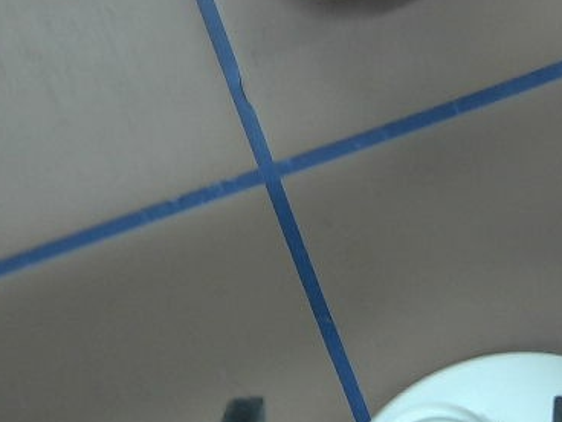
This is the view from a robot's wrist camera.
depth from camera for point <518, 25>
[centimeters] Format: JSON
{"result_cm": 41}
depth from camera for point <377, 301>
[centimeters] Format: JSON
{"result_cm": 45}
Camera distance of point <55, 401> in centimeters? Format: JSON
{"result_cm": 48}
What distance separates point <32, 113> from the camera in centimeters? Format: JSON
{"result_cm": 44}
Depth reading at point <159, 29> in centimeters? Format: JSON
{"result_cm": 43}
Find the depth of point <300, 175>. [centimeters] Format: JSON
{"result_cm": 44}
